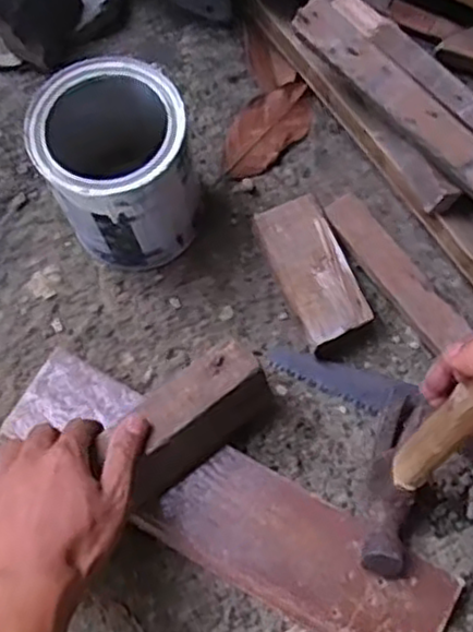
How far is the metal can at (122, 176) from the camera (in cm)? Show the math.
Edge pixels: (114, 55), (115, 267)
Real span ≈ 16.2 cm
Apparent span = √((115 - 114)² + (267 - 55)²) = 212 px
Focal length ≈ 770 px
Depth = focal length · real span / apparent span = 770 · 16.2 / 212 = 58.8 cm
